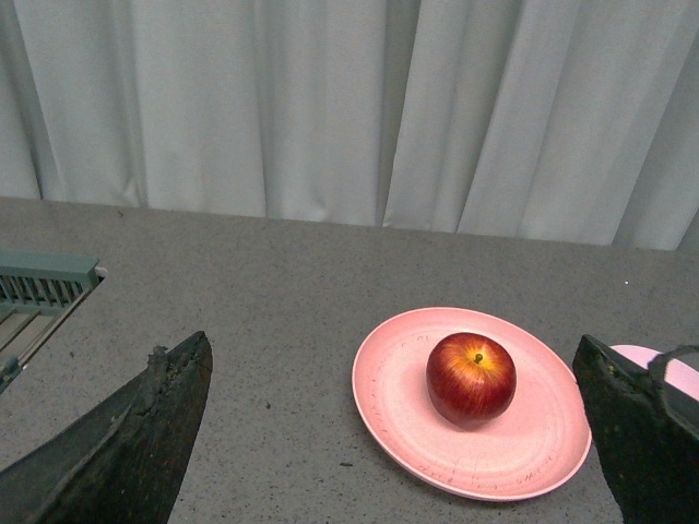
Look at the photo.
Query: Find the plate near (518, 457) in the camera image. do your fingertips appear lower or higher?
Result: higher
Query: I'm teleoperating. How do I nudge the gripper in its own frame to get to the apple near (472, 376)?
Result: right: 9.5 cm; down: 19.7 cm; forward: 19.6 cm
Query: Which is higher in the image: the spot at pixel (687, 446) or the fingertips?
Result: the fingertips
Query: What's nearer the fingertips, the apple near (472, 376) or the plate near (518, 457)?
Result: the apple
